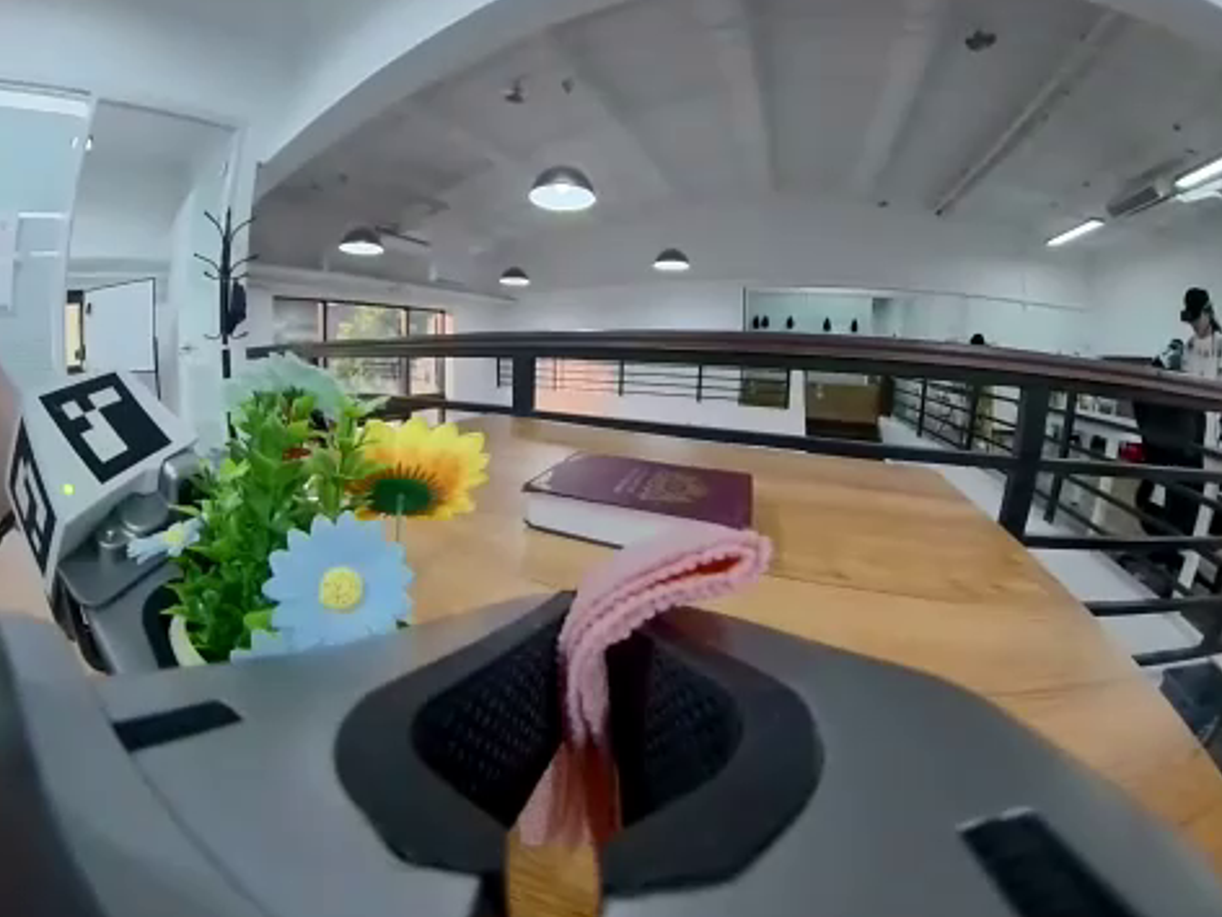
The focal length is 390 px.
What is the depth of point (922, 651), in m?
0.199
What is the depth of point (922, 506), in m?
0.444
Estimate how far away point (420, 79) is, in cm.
132.8
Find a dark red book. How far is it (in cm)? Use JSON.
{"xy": [596, 498], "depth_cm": 37.3}
